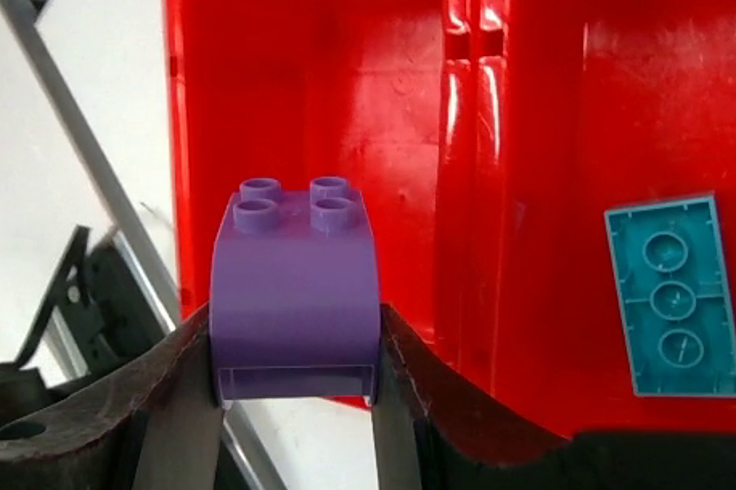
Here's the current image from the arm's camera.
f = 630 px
Which word wrongly describes where the teal brick near (675, 298) is relative to the purple studded brick near (296, 280), left or right?
=> left
Splitting the image with a vertical line between the purple studded brick near (296, 280) and the teal brick near (675, 298), is the purple studded brick near (296, 280) in the right or left part?
=> left
